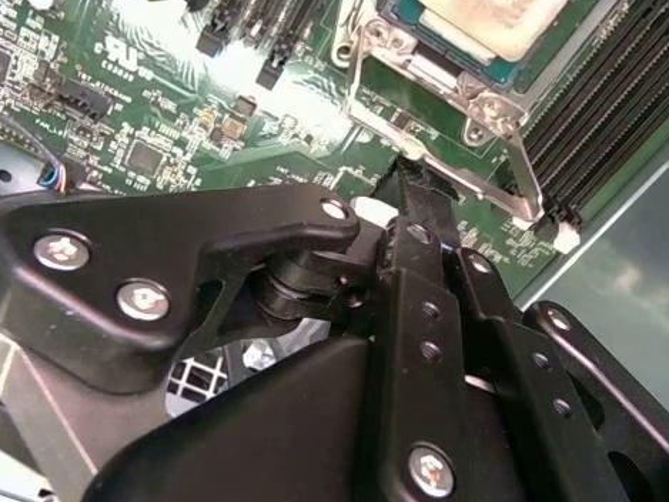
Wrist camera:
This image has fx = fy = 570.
how far between the point at x=642, y=17 and the point at x=328, y=449
In millimetres, please. Format: JSON
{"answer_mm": 177}
how far between the point at x=625, y=104 and the point at x=485, y=178
In millimetres, please. Format: JSON
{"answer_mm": 56}
how far between the point at x=288, y=194 and the point at x=515, y=325
In millimetres, please. Format: JSON
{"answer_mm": 50}
whether the point at x=515, y=325 is farther from the viewer than the point at x=328, y=449
Format: JSON
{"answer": true}
